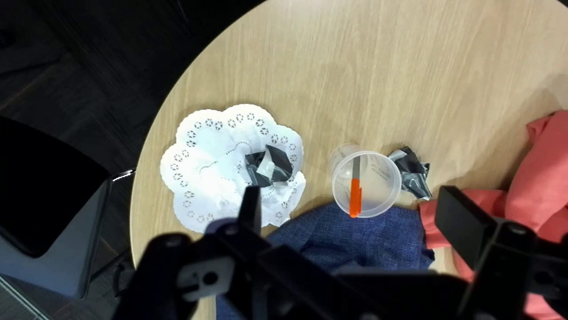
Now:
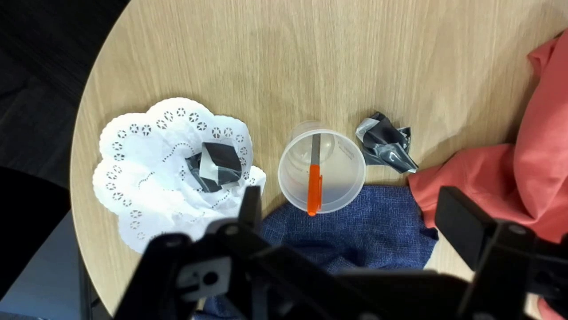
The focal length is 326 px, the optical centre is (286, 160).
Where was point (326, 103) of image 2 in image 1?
[368, 132]
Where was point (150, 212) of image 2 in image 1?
[201, 195]
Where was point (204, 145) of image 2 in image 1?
[267, 146]
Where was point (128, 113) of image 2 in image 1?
[208, 109]
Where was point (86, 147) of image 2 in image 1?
[163, 130]
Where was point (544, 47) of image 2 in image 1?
[539, 121]
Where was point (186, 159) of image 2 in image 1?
[246, 155]
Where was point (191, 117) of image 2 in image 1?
[258, 122]
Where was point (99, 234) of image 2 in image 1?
[151, 207]
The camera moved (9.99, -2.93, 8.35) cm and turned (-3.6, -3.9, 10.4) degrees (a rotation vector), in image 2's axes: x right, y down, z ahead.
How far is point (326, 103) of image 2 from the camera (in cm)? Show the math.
In image 1: (368, 132)
Lens distortion: small
Corrected for the turn = (368, 132) rotated by (3.6, 3.9, -10.4) degrees = (384, 94)
Disparity in x = 384 - 326 = 58 px
Pixels from centre = 384 - 286 = 98 px
Depth = (focal length * move right - pixels from centre * move ahead) / disparity = (326 * 9.99 - 98 * 8.35) / 58 = (3256.74 - 818.3) / 58 = 2438.44 / 58 = 42.0 cm
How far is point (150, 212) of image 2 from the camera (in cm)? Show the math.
In image 1: (201, 195)
Lens distortion: small
Corrected for the turn = (201, 195) rotated by (3.6, 3.9, -10.4) degrees = (230, 187)
Disparity in x = 230 - 150 = 80 px
Pixels from centre = 230 - 286 = -56 px
Depth = (focal length * move right - pixels from centre * move ahead) / disparity = (326 * 9.99 - (-56) * 8.35) / 80 = (3256.74 - (-467.6)) / 80 = 3724.34 / 80 = 46.6 cm
